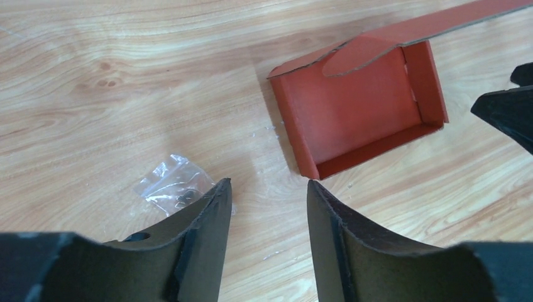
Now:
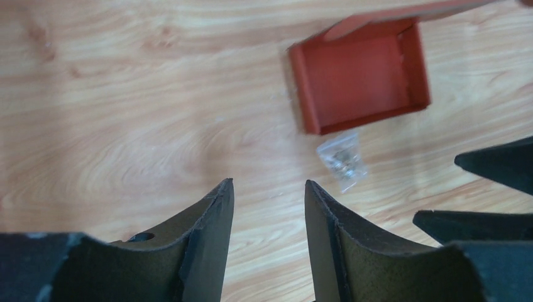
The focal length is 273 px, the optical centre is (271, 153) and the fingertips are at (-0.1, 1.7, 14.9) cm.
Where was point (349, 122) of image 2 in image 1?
[353, 154]
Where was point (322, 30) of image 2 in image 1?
[313, 55]
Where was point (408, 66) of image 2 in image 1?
[414, 78]
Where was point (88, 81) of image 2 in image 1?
[2, 145]
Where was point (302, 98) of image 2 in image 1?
[292, 133]
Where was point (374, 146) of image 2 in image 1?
[384, 176]
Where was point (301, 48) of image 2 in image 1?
[286, 77]
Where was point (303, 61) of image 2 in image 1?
[289, 92]
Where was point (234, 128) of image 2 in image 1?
[211, 180]
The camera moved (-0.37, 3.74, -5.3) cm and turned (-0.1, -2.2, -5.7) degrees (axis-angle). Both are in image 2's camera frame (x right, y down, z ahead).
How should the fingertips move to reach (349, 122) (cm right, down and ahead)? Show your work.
Same point in image 1: (353, 154)
Lens distortion: small
With the camera's turn undone = (353, 154) rotated by (0.1, 2.2, 5.7) degrees = (364, 162)
Disparity in y = 162 - 122 = 40 px
Pixels from centre = 162 - 153 = 9 px
Depth = (focal length · move down - pixels from centre · move ahead) / disparity = (273 · 3.74 - 9 · (-5.3)) / 40 = (1021.02 - (-47.7)) / 40 = 1068.72 / 40 = 26.7 cm
Right of the camera = (x - centre x) · depth / focal length = (349 - 271) · 26.7 / 273 = 7.6 cm
Down from the camera = (y - centre y) · depth / focal length = (122 - 153) · 26.7 / 273 = -3.0 cm
Offset = (right, down, depth) - fingertips = (7.6, -3.0, 26.7) - (-0.1, 1.7, 14.9) = (7.7, -4.7, 11.8) cm
If I closed now, would that point be between the fingertips? no
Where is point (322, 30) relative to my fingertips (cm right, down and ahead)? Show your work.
Same point in image 1: (313, 55)
Lens distortion: small
With the camera's turn undone = (313, 55) rotated by (0.1, 2.2, 5.7) degrees = (333, 59)
Disparity in y = 59 - 30 = 29 px
Pixels from centre = 59 - 153 = -94 px
Depth = (focal length · move down - pixels from centre · move ahead) / disparity = (273 · 3.74 - (-94) · (-5.3)) / 29 = (1021.02 - 498.2) / 29 = 522.82 / 29 = 18.0 cm
Right of the camera = (x - centre x) · depth / focal length = (322 - 271) · 18.0 / 273 = 3.4 cm
Down from the camera = (y - centre y) · depth / focal length = (30 - 153) · 18.0 / 273 = -8.1 cm
Offset = (right, down, depth) - fingertips = (3.4, -8.1, 18.0) - (-0.1, 1.7, 14.9) = (3.5, -9.8, 3.1) cm
If I closed now, would that point be between the fingertips? no
